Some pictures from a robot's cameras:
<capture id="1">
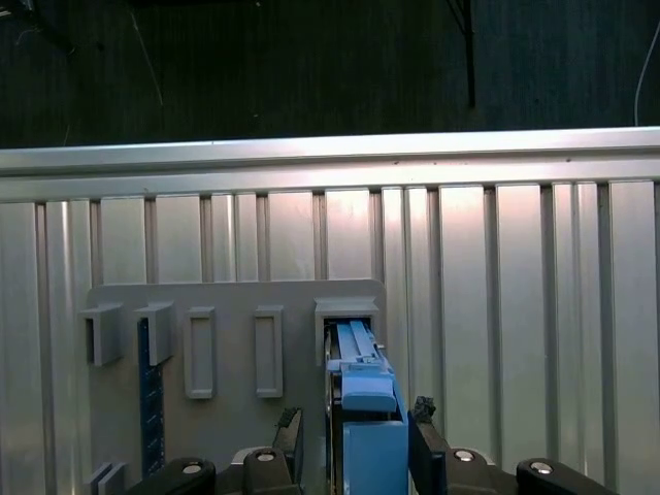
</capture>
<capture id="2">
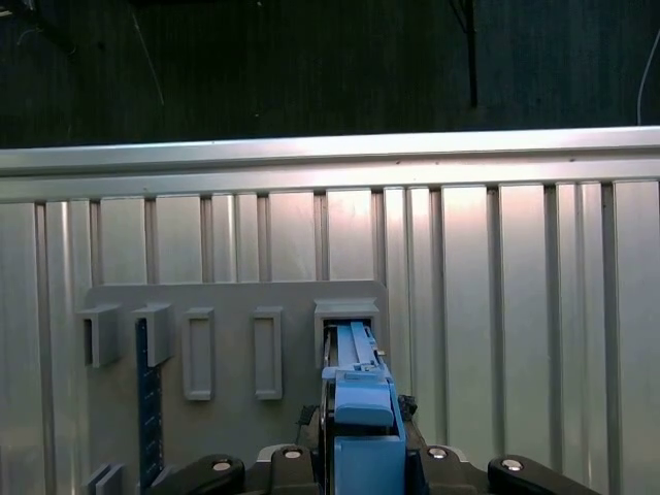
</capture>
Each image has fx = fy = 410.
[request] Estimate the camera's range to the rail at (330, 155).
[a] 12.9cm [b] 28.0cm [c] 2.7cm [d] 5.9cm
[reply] b
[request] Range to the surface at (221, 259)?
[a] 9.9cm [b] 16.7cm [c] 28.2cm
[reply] c
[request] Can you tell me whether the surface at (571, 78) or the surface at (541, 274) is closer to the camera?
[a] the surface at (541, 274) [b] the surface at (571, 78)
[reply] a
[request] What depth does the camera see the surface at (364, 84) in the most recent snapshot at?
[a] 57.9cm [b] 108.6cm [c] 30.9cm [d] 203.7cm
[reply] b
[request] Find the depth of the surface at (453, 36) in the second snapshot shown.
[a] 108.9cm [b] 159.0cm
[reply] a
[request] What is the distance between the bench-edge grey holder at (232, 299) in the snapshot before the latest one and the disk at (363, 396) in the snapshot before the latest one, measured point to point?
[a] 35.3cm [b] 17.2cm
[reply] b
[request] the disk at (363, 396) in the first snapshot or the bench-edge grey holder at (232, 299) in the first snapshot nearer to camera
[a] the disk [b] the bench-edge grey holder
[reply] a
